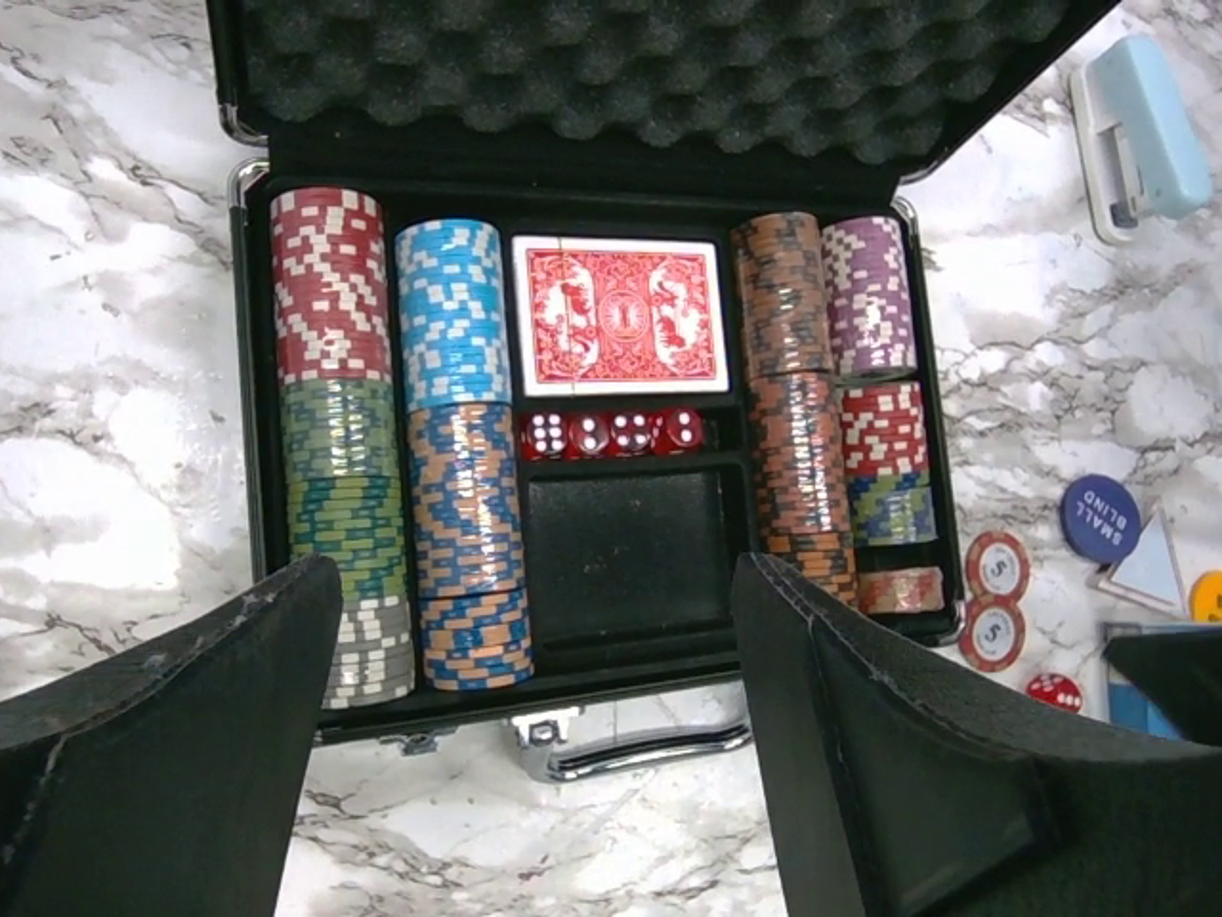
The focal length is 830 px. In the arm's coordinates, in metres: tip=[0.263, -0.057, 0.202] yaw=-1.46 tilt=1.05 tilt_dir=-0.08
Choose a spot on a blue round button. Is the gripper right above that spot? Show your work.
Blue round button: at (1098, 505)
Spot straight below the gripper: (415, 583)
Error right in the picture ≈ 0.366 m
Error up in the picture ≈ 0.043 m
Picture right, in the arm's axes = (cos(yaw), sin(yaw)) = (cos(-1.46), sin(-1.46)) = (0.111, -0.994)
Picture up, in the arm's axes = (-sin(yaw), cos(yaw)) = (0.994, 0.111)
Move = error right · picture right + error up · picture up = 0.366 · (0.111, -0.994) + 0.043 · (0.994, 0.111) = (0.083, -0.359) m
New position = tip + move = (0.263, -0.057) + (0.083, -0.359) = (0.346, -0.416) m
Distance to move = √(0.083² + (-0.359)²) = 0.368 m
Lined up (within 0.02 m)? 0.368 ≥ 0.02, so no
